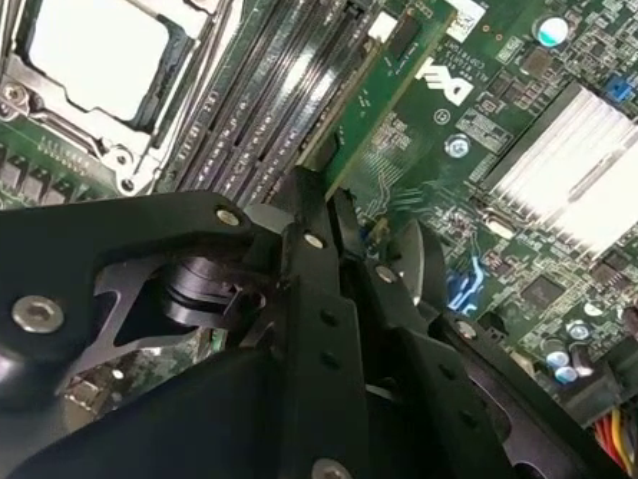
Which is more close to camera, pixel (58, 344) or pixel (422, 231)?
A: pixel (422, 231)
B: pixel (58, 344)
B: pixel (58, 344)

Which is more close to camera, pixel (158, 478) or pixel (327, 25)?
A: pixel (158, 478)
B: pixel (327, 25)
A: pixel (158, 478)

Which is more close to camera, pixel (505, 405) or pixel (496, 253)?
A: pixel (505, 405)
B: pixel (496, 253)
A: pixel (505, 405)

